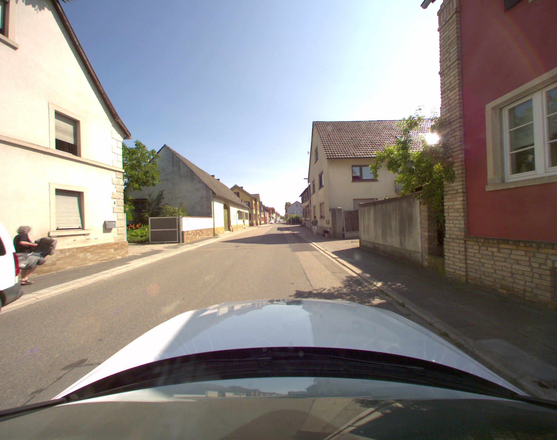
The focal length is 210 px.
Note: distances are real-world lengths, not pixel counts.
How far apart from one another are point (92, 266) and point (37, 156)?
390cm

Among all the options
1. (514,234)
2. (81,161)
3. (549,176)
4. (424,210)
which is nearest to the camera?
(549,176)

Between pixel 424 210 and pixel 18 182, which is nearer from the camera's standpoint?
pixel 424 210

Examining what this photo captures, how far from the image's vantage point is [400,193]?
21.3ft

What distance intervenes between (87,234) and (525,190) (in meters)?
12.3

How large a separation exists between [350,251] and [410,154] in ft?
17.4

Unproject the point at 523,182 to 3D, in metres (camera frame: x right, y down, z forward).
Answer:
(3.87, -0.58, 3.25)

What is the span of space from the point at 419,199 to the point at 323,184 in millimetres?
12075

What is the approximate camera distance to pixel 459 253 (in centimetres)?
437

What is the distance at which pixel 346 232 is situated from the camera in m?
13.9

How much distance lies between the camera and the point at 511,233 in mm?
3489

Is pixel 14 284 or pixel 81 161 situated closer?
pixel 14 284

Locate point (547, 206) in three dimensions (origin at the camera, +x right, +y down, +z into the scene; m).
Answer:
(3.94, -0.20, 3.02)

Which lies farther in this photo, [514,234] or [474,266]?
[474,266]

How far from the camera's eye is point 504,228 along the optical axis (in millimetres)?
3605

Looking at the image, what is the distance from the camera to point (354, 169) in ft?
53.9

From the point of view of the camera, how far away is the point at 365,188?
15.8m

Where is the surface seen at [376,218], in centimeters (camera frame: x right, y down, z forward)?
(385, -4, 822)

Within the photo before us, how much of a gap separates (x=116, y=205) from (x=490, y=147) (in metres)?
12.6

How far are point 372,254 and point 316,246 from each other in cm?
386

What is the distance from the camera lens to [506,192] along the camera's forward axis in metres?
3.55

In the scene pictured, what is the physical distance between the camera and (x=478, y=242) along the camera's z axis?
3992 mm

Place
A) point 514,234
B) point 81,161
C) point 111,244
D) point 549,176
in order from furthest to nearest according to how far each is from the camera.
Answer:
point 111,244 > point 81,161 > point 514,234 > point 549,176
